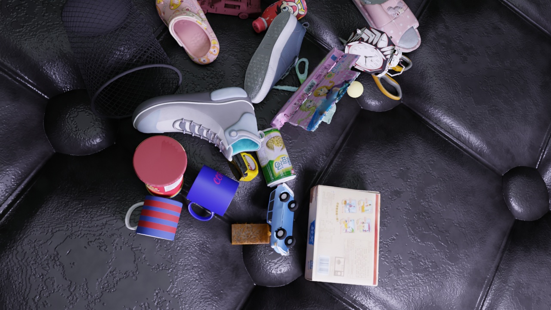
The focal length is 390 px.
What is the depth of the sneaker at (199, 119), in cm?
82.3
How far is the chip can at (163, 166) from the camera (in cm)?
74.8
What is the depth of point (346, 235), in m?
0.86
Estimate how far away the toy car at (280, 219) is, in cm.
84.4
